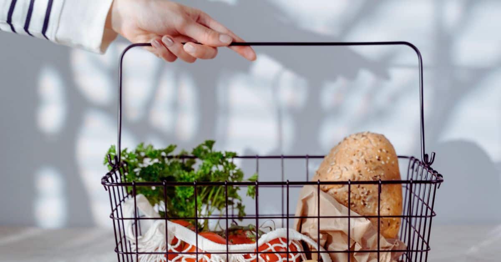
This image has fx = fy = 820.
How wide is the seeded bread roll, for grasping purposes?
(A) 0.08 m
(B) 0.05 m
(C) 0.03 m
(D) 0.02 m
A
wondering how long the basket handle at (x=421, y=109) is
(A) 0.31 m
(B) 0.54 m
A
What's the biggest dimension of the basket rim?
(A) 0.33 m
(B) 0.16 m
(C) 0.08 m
A
